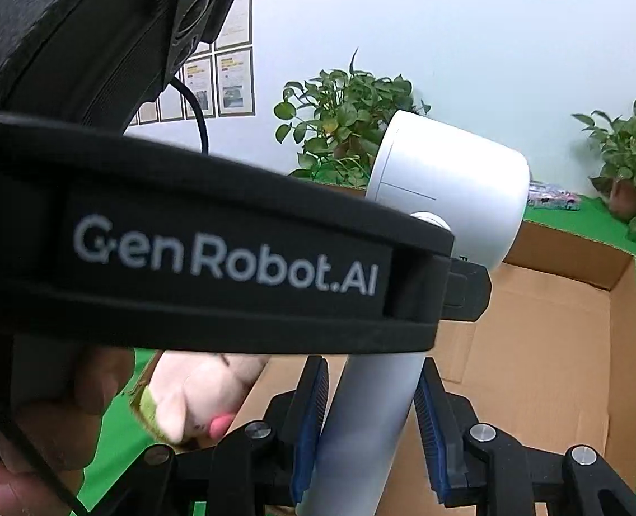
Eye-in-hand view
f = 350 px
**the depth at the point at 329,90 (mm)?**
The depth is 1007 mm.

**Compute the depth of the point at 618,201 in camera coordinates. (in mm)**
Estimated at 750 mm.

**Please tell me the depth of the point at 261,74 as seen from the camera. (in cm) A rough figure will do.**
It's about 131 cm away.

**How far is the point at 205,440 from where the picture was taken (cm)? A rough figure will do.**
It's 25 cm away.

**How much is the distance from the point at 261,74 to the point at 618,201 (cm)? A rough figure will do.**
The distance is about 142 cm.

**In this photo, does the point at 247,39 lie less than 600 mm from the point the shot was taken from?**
no

